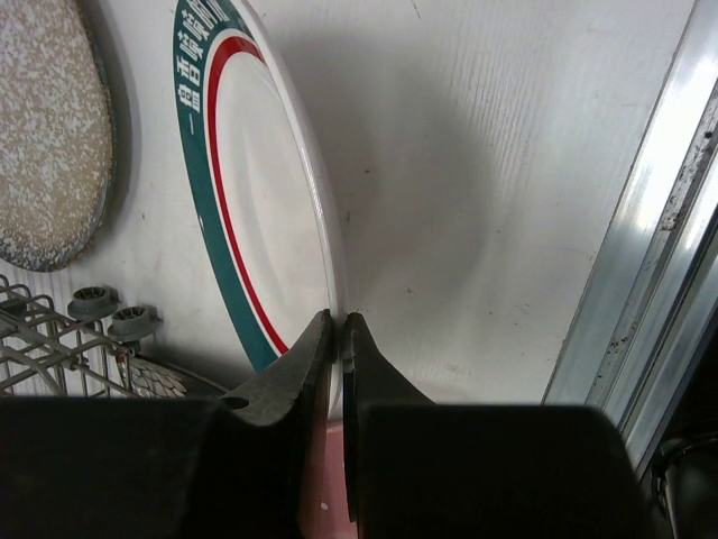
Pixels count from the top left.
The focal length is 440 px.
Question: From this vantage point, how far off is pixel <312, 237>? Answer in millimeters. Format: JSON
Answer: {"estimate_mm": 202}

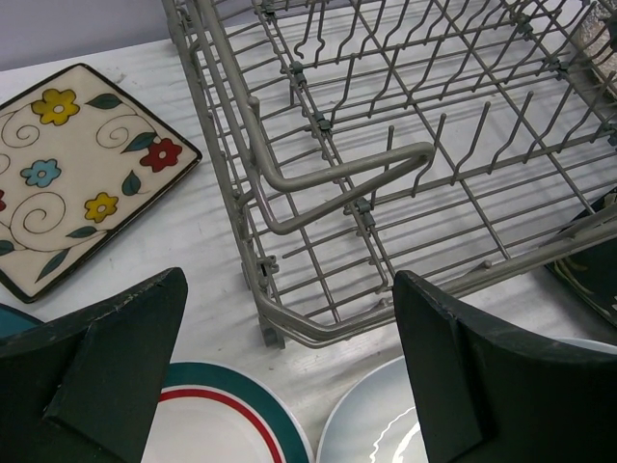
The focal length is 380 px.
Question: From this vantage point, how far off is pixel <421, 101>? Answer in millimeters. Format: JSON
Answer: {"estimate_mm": 438}

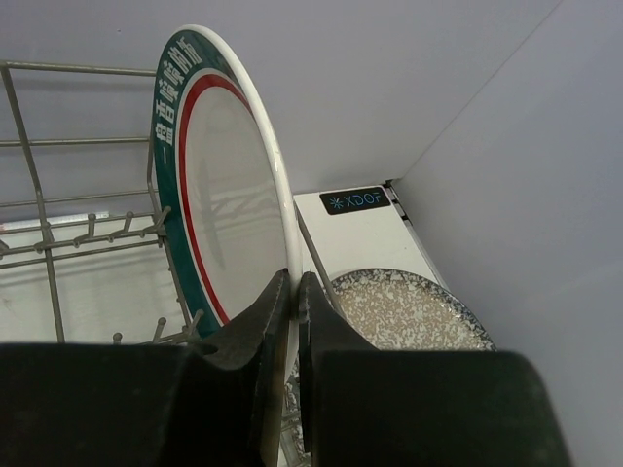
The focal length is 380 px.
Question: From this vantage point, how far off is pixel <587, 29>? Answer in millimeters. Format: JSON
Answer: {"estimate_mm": 364}

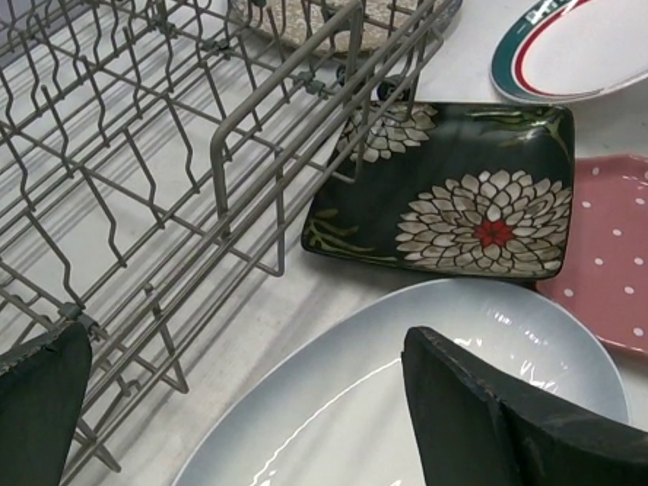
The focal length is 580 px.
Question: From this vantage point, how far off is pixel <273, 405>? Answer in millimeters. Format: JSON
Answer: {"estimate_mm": 364}

